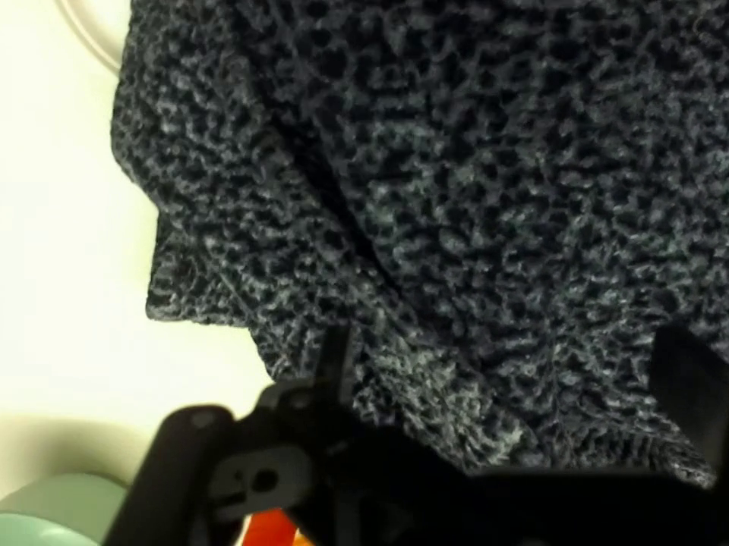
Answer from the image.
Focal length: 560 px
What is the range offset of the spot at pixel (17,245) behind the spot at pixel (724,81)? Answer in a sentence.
I'd say 19.3 centimetres.
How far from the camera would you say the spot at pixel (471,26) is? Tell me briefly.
21.1 centimetres or so.
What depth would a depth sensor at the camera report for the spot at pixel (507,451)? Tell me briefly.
Approximately 24.6 centimetres.
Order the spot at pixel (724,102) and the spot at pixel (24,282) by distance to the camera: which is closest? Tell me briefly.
The spot at pixel (724,102), I think.
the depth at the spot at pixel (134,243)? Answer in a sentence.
Its depth is about 40.6 centimetres.
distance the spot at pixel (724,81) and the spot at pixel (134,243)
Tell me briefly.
Estimated: 36.7 centimetres.
